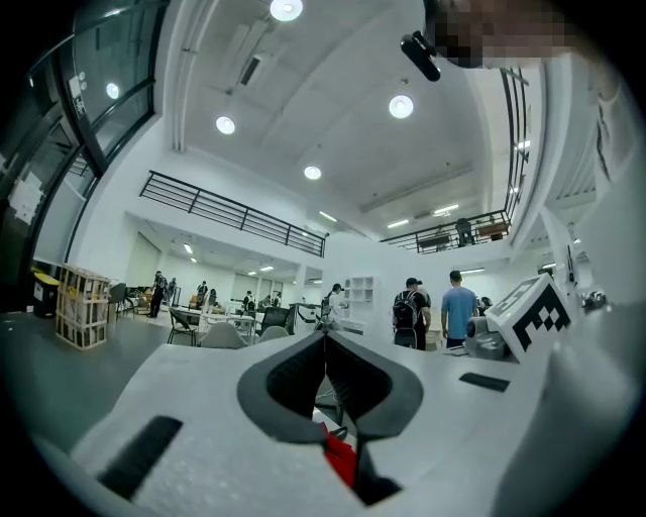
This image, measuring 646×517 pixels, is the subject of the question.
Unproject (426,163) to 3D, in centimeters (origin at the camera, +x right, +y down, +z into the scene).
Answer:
(332.3, -306.4, 388.8)

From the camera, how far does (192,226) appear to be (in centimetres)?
309.3

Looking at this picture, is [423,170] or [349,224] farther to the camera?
[349,224]

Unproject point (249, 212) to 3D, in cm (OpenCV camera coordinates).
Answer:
(-217.5, -135.3, 417.6)

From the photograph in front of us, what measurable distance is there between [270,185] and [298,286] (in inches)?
139.15

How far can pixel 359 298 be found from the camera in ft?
12.486

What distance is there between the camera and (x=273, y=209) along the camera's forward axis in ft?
15.411

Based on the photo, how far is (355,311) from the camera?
375.4 cm

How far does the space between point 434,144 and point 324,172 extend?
359.1 cm

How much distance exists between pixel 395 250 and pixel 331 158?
3.423 metres

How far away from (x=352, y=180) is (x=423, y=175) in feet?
8.315

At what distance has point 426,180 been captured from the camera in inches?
178.90

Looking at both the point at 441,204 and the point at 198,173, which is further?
the point at 441,204

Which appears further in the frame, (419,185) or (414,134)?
(419,185)

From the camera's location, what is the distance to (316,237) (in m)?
5.611

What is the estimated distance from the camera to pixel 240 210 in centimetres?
396.2

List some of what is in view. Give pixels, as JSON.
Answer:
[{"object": "man", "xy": [459, 309]}, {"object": "backpack", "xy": [343, 459]}]

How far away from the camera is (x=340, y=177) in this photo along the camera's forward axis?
5.013 meters
